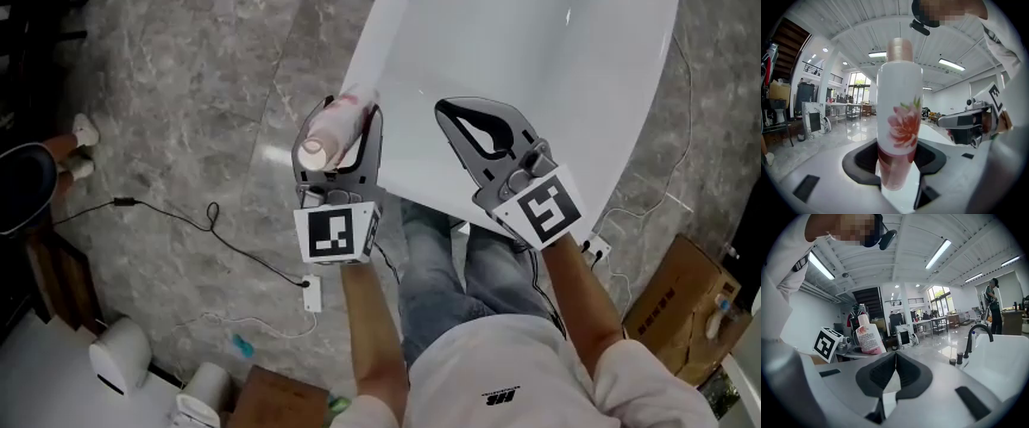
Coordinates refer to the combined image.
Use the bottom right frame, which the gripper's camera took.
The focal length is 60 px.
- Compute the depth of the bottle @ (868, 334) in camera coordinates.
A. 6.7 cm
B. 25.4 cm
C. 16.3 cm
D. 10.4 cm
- C.
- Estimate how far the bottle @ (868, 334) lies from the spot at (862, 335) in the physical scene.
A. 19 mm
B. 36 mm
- A.
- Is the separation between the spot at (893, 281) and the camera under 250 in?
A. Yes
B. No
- A.
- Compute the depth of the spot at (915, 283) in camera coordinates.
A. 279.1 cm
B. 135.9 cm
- A.
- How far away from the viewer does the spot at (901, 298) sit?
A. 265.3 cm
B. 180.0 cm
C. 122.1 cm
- A.
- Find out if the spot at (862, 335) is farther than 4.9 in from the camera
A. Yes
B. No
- A.
